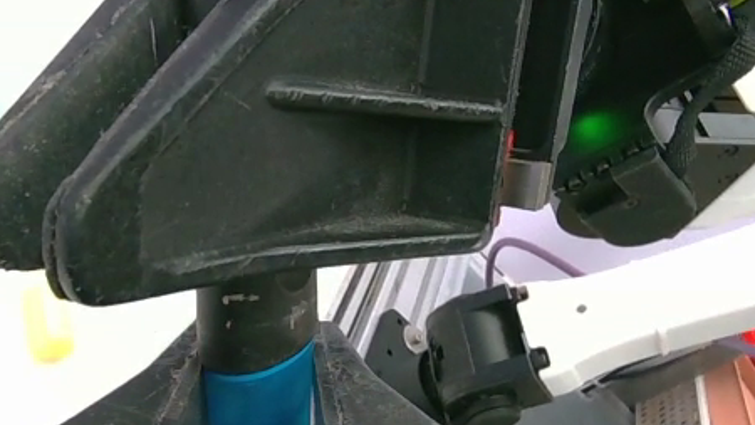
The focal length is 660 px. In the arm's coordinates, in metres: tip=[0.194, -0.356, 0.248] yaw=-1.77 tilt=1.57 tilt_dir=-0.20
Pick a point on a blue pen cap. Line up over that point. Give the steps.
Blue pen cap: pixel (260, 410)
Going straight down, the gripper lands at: (267, 331)
Gap right in the picture ≈ -0.016 m
Gap up in the picture ≈ -0.033 m
Picture right, in the arm's axes = (cos(yaw), sin(yaw)) = (cos(-1.77), sin(-1.77)) = (-0.198, -0.980)
Picture up, in the arm's axes = (-sin(yaw), cos(yaw)) = (0.980, -0.198)
Move = gap right * picture right + gap up * picture up = -0.016 * (-0.198, -0.980) + (-0.033) * (0.980, -0.198) = (-0.029, 0.022) m
New position = tip + move = (0.194, -0.356) + (-0.029, 0.022) = (0.165, -0.334) m
Length of the move = sqrt((-0.029)^2 + 0.022^2) = 0.036 m
Lined up already (within 0.02 m)? 0.036 >= 0.02, so no
